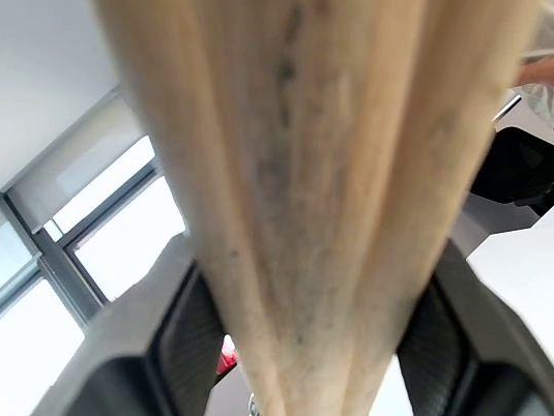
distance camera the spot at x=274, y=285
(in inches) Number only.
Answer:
2.5
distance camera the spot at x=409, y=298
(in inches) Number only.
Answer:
2.5
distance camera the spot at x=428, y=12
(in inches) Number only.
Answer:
1.7
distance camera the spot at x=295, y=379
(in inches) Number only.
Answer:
3.1
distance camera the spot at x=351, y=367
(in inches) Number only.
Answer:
3.0
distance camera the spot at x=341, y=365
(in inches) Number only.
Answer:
3.0
